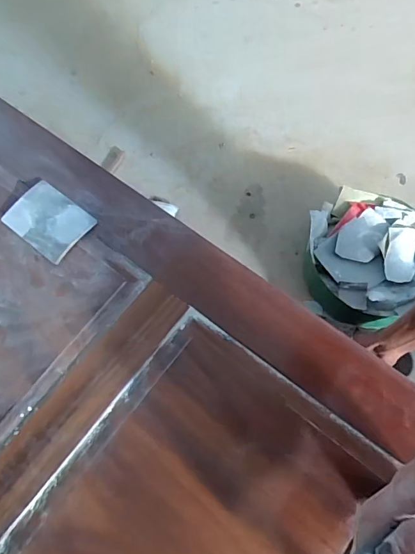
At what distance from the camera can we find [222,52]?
44.65 inches

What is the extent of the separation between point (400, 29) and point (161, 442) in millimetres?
1280

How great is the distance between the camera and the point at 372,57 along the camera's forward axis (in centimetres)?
112.2

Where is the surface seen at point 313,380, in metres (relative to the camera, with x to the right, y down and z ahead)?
(0.116, 0.112, 0.445)

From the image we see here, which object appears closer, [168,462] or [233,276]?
[168,462]

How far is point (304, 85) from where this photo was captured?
3.614ft

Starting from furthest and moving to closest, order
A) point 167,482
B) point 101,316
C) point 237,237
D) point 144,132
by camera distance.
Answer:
point 144,132
point 237,237
point 101,316
point 167,482

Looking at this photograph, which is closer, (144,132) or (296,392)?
(296,392)

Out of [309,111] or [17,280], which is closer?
[17,280]

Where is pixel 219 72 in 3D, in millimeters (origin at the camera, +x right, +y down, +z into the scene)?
(31, -557, 1106)

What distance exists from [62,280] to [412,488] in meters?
0.400

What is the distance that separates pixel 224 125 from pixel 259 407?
821 mm

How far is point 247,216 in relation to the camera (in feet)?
3.152

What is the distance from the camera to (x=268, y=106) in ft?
3.541

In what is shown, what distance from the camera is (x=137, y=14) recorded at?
1157 mm

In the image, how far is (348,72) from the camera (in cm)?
111.0

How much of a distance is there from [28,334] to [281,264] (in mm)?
605

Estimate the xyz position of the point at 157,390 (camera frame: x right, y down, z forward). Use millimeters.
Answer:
(-54, 122, 440)

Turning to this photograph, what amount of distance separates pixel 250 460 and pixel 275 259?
0.576 meters

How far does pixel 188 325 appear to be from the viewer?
0.469 meters

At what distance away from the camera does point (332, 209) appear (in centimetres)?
86.0

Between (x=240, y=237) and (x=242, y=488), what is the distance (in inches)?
24.26

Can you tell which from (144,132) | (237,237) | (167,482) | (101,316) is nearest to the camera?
(167,482)
